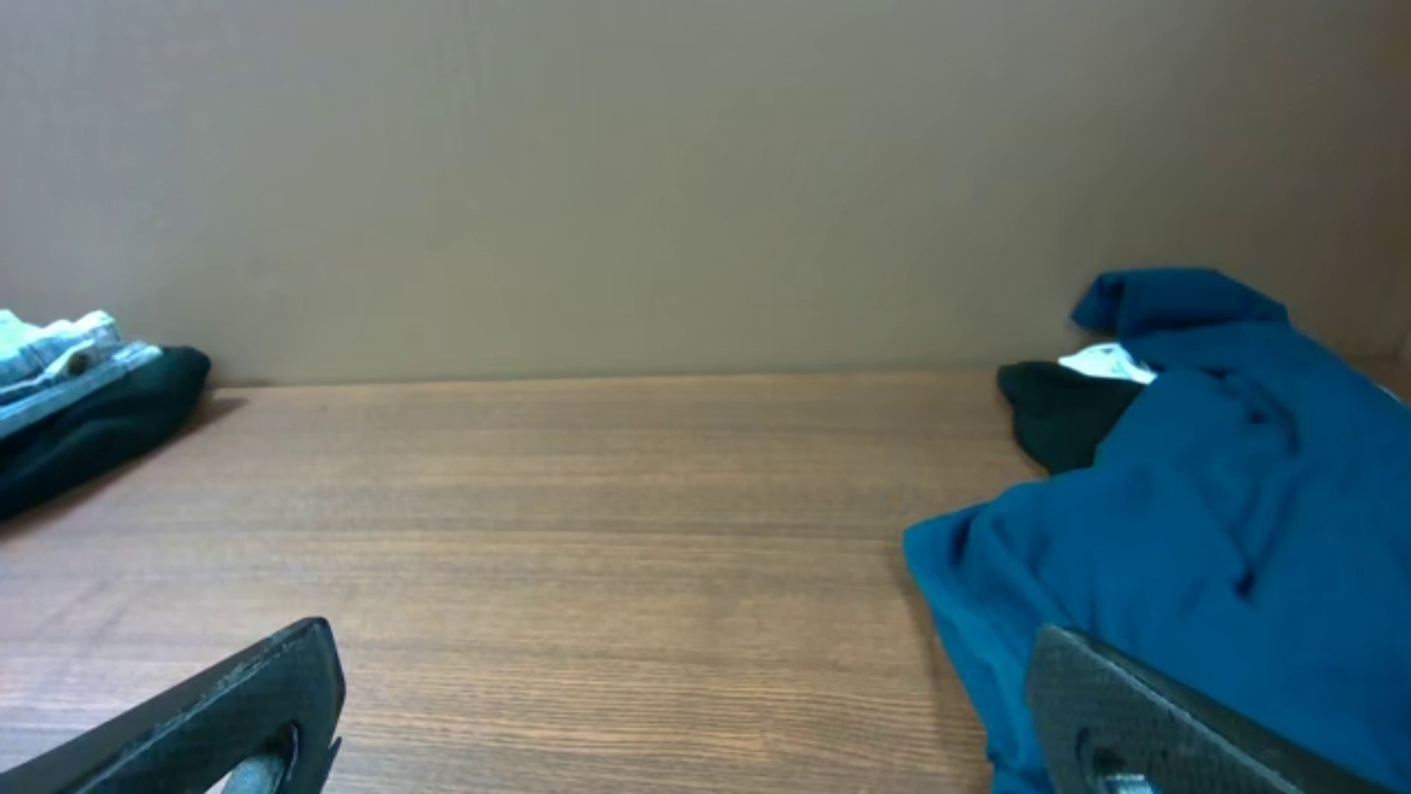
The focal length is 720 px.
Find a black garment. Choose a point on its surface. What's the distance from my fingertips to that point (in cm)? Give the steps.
Where the fingertips would meet: pixel (697, 657), depth ≈ 9.5 cm
Black garment: pixel (115, 426), depth ≈ 55.2 cm
Ahead = object depth - fingertip depth = 55.2 - 9.5 = 45.7 cm
Right of the fingertips ≈ -45.5 cm
Down from the fingertips ≈ -1.0 cm
Straight-line distance = √(ahead² + right² + down²) = √(45.7² + (-45.5)² + (-1.0)²) = 64.5 cm
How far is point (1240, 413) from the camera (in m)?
0.423
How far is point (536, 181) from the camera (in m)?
0.570
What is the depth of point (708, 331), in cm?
62.2
